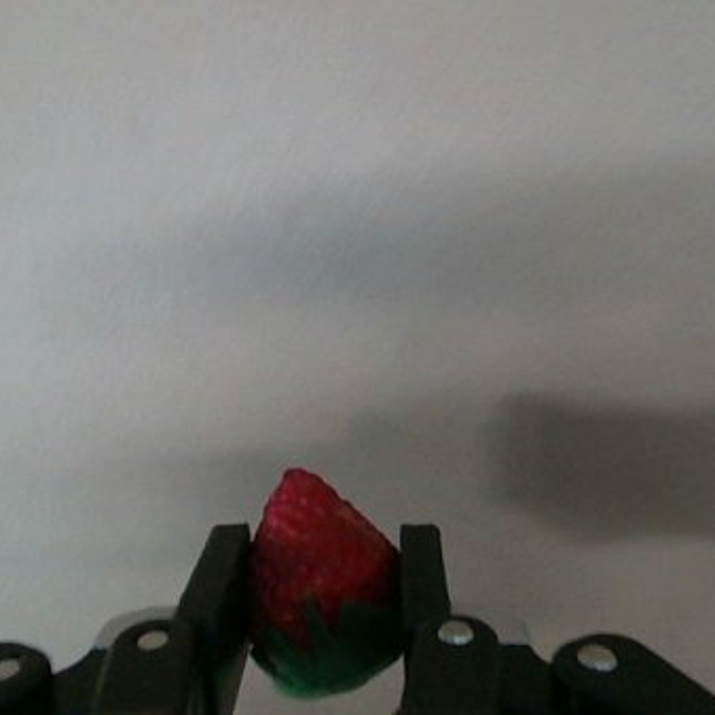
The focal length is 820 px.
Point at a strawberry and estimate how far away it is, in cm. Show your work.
Location: (322, 587)
Edge pixels: (322, 480), (330, 695)
Size in pixels = √((330 − 322)² + (695 − 480)²) = 215 px
True size ≈ 3.7 cm
Depth = focal length × true size / size in pixels = 820 × 3.7 / 215 = 14.1 cm
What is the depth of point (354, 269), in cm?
20.2
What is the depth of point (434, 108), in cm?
18.4
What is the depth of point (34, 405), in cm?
26.3
